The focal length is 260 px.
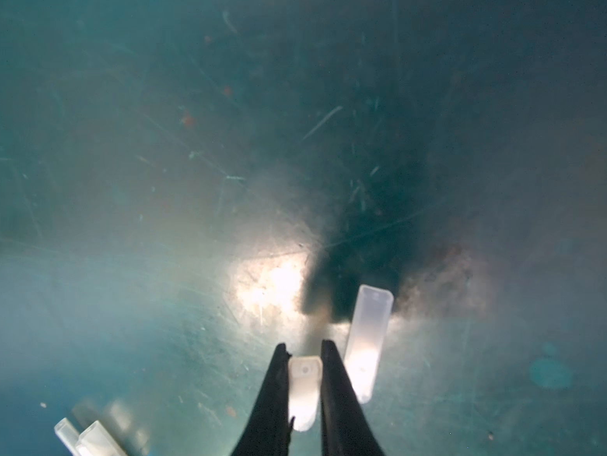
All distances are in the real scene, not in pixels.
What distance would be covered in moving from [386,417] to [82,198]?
0.15 meters

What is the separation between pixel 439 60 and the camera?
0.06 metres

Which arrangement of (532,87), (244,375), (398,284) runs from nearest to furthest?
(532,87) → (398,284) → (244,375)

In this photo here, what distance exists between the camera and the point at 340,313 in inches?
3.97

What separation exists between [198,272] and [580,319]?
130 millimetres

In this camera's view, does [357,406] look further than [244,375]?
No

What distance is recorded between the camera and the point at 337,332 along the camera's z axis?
105 millimetres

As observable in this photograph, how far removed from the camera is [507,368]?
9.4cm

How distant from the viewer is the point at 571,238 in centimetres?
7.4

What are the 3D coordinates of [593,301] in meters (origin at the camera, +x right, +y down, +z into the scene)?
(0.084, 0.020, 0.079)

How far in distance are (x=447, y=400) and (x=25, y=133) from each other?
19.5cm

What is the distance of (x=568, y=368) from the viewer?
8.9 centimetres

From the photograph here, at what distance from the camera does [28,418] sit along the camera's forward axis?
0.680 ft

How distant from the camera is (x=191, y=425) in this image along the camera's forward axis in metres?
0.16

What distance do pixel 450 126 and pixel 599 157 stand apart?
35 mm

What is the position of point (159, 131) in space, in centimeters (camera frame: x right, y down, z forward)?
(-5.0, -3.1, 8.9)

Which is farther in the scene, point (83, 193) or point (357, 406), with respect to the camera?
point (83, 193)

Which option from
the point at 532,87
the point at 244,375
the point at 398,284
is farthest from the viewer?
the point at 244,375

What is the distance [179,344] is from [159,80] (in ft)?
0.36

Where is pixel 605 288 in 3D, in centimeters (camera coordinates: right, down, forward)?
(8.5, 1.6, 7.7)

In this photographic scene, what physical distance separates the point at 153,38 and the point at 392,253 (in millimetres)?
98

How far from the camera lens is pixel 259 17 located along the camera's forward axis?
0.225 feet

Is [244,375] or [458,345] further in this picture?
[244,375]
